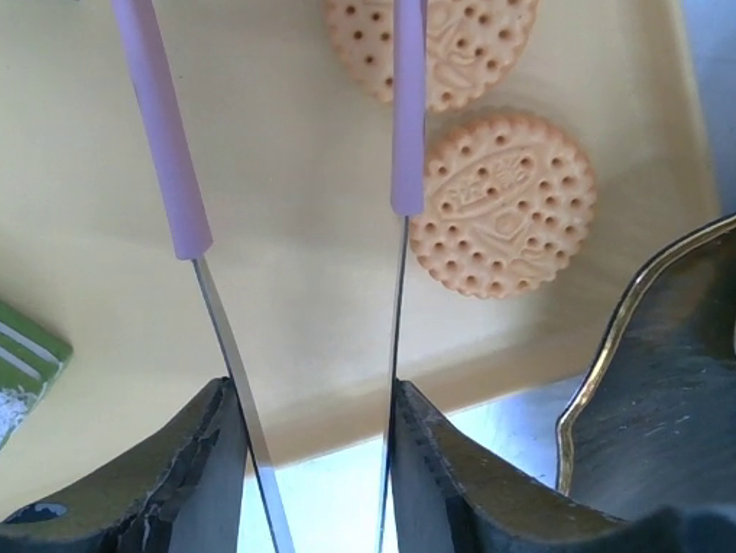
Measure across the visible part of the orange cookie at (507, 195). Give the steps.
Real size ≈ 4.8 cm
Opposite edges: (482, 297), (528, 114)
Size in pixels = √((528 − 482)² + (297 − 114)²) = 189 px
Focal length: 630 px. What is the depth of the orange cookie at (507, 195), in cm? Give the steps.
Distance from the camera = focal length × real size / size in pixels = 630 × 4.8 / 189 = 16.0 cm
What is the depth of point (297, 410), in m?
0.203
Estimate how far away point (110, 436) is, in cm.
21.4
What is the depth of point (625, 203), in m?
0.166
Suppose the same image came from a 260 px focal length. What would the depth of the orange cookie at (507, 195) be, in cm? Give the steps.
Distance from the camera = focal length × real size / size in pixels = 260 × 4.8 / 189 = 6.6 cm
